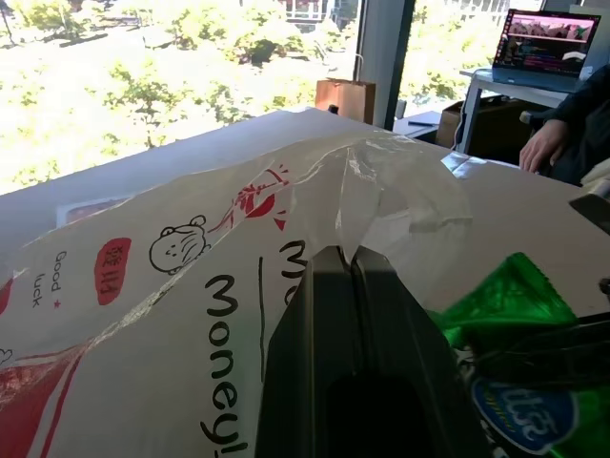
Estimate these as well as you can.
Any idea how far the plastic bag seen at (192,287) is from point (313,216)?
Somewhere around 4.1 cm.
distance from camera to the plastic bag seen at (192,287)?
It's 10.4 cm away.
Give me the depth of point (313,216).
Point (313,216) sits about 11.5 cm away.
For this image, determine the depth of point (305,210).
Around 11.8 cm.
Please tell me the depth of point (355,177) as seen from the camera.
Around 11.8 cm.
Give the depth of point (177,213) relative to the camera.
Close to 15.7 cm.
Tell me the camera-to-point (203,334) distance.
The camera is 9.6 cm from point (203,334).
